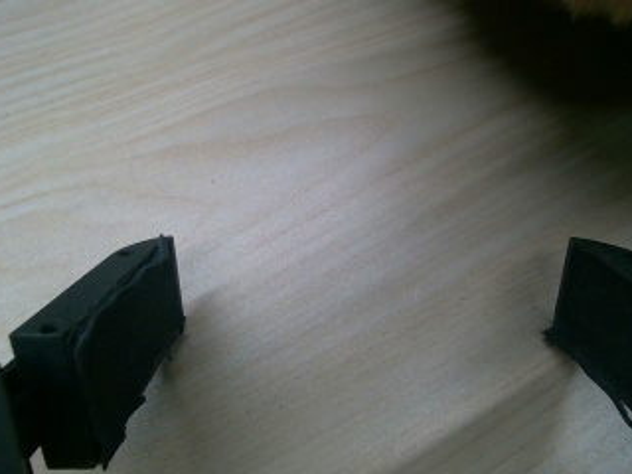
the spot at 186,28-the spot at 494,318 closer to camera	The spot at 494,318
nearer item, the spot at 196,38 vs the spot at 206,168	The spot at 206,168
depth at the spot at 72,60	14.4 centimetres
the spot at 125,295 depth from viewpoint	7.1 centimetres
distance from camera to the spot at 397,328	10.0 centimetres
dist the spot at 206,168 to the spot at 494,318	8.6 centimetres
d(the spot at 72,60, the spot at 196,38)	4.1 centimetres
